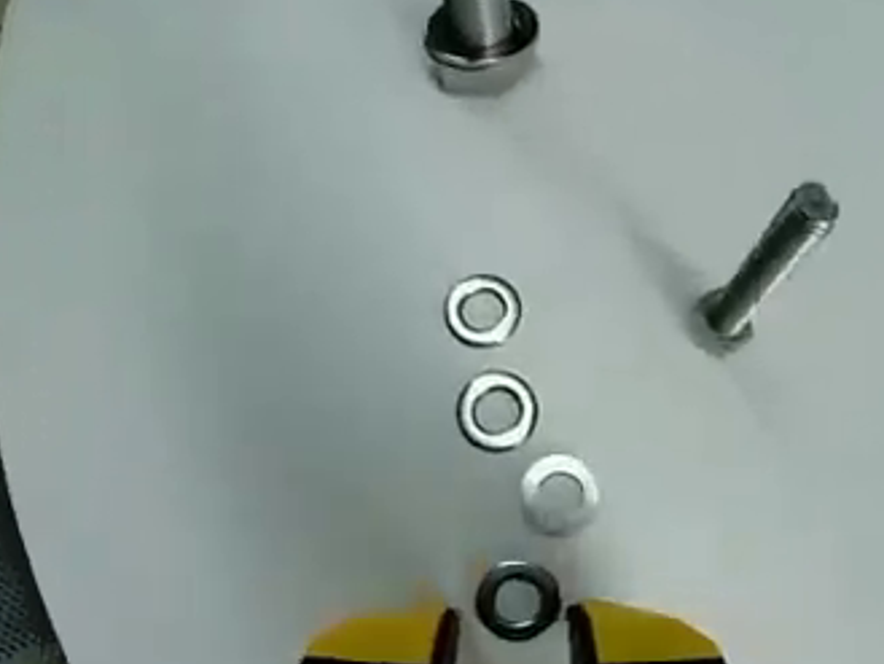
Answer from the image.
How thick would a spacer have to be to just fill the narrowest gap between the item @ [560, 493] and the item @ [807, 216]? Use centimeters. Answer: 4.5
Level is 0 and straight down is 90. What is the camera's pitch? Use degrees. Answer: 69
